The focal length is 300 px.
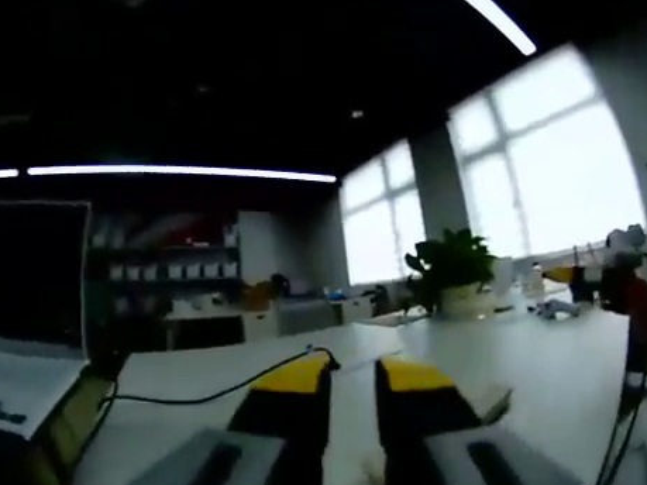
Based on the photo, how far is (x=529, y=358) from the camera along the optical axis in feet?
1.434

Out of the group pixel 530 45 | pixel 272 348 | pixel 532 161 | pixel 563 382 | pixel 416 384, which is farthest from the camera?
pixel 532 161

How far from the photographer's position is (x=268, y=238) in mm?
5457

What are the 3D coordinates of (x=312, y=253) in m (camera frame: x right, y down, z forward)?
(-0.216, 0.200, 5.609)

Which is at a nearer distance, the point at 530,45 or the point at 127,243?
the point at 530,45

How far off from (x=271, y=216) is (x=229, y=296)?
8.083 feet

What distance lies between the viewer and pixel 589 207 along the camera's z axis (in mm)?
1649

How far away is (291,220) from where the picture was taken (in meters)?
5.740

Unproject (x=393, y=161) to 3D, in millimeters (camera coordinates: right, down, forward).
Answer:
(943, -1099, 3808)

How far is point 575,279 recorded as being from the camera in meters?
0.323

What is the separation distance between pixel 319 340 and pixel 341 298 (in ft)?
8.518

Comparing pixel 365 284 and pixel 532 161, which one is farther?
pixel 365 284

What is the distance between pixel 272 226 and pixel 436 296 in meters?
4.675

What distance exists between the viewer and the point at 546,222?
80.63 inches

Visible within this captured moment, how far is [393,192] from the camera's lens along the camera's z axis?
3.840 metres

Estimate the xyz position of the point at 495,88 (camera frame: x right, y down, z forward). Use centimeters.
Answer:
(173.6, -159.6, 235.2)

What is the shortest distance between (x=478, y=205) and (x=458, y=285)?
2018mm

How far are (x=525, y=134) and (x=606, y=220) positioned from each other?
1125mm

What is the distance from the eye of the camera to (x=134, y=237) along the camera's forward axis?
4.369 m

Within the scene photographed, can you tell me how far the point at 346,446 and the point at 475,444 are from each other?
0.323m

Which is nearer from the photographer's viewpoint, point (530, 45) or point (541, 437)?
point (541, 437)

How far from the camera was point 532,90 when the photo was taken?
78.34 inches

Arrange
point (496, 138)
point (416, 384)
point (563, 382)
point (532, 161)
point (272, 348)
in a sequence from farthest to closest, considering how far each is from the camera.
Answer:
point (496, 138) → point (532, 161) → point (272, 348) → point (563, 382) → point (416, 384)
